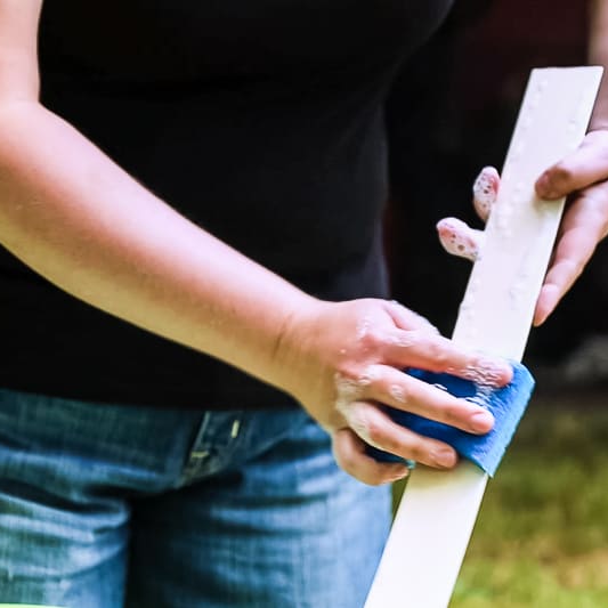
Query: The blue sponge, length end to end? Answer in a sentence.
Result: The physical length of the blue sponge comes to roughly 0.11 meters.
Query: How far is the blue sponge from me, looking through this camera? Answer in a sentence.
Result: From the look of it, the blue sponge is 1.20 meters from the camera.
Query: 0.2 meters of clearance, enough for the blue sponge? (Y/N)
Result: Y
